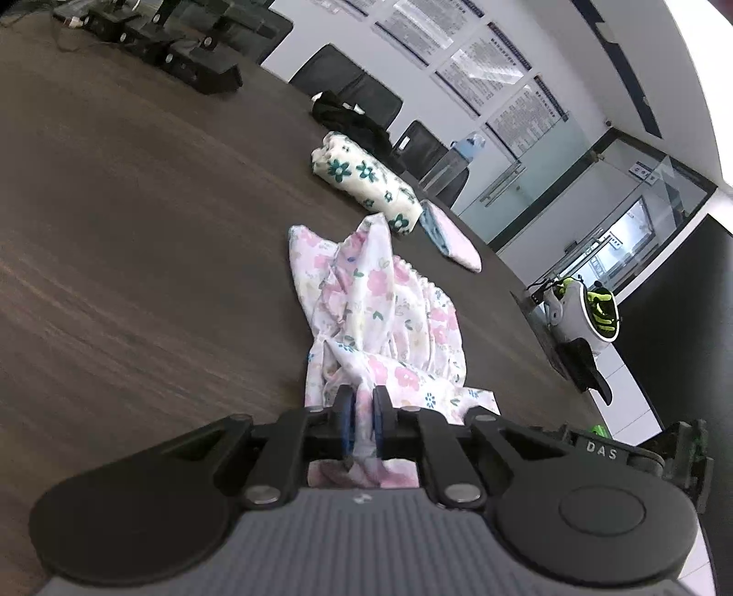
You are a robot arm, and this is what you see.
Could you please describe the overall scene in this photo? A gripper with dark jaws is positioned over a pink and white floral cloth item on a dark wood-grain table. Other folded or rolled fabrics lie further along the table, with dark chairs behind it. In the background there are white walls with printed posters and a glass door.
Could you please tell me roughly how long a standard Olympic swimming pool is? 50 metres.
Now find how far the dark wooden table at (138, 239) is from pixel (566, 197). Reply in plain English. A straight line from pixel (566, 197) to the dark wooden table at (138, 239) would be 396 centimeters long.
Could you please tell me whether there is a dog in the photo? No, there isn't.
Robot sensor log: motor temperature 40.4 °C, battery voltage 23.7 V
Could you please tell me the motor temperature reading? The motor temperature is 40.4 °C.
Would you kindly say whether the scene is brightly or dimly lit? Fairly brightly lit.
